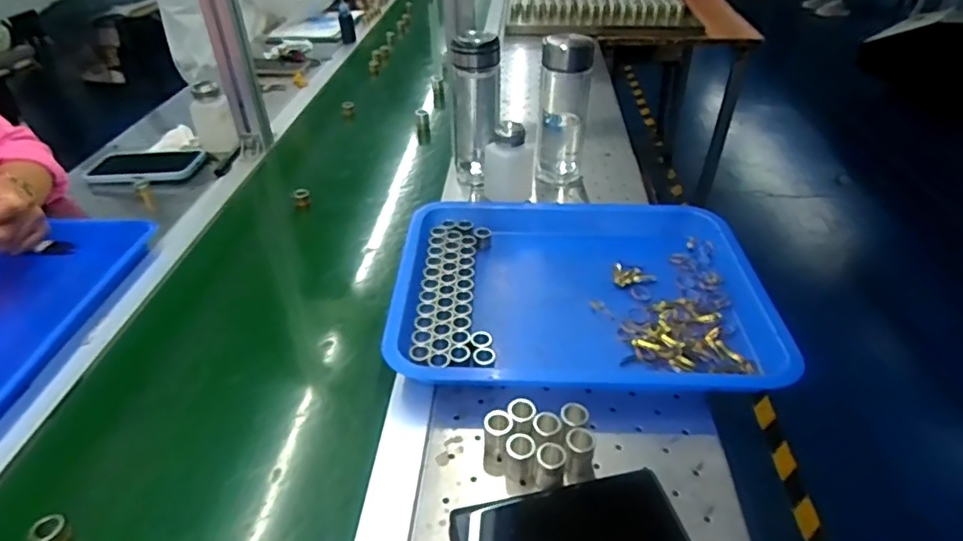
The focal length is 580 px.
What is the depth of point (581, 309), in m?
0.619
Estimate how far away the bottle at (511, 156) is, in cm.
76.9
